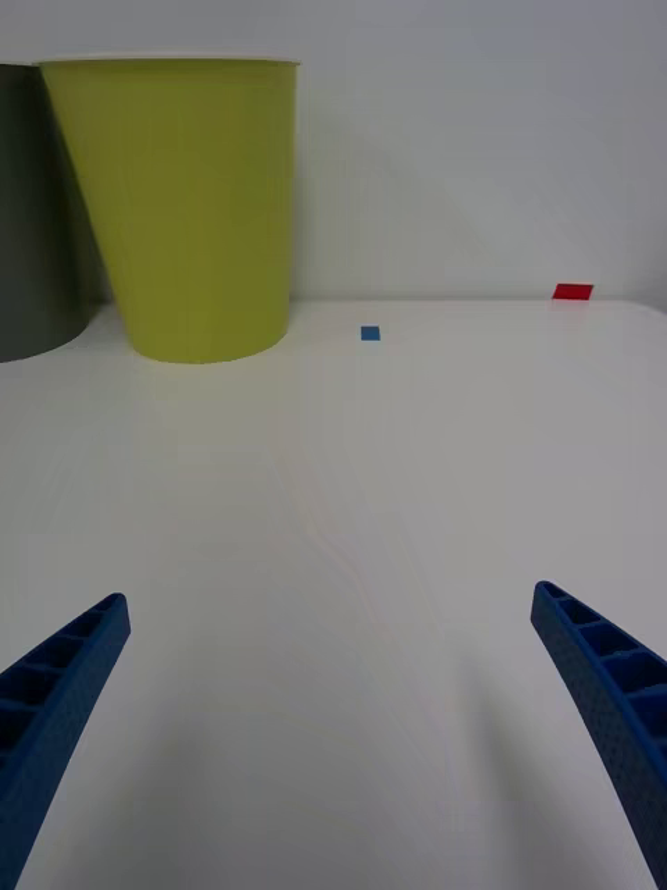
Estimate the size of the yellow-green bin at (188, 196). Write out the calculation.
True size ≈ 22.8 cm
Opposite edges: (168, 59), (168, 360)
Size in pixels = 360 - 59 = 301 px
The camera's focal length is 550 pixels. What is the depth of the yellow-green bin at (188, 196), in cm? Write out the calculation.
Depth = focal length · true size / size in pixels = 550 · 22.8 / 301 = 41.7 cm
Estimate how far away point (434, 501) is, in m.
0.329
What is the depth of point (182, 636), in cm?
24.8
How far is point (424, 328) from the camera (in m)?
0.566
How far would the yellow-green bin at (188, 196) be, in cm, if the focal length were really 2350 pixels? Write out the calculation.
Depth = focal length · true size / size in pixels = 2350 · 22.8 / 301 = 178.0 cm
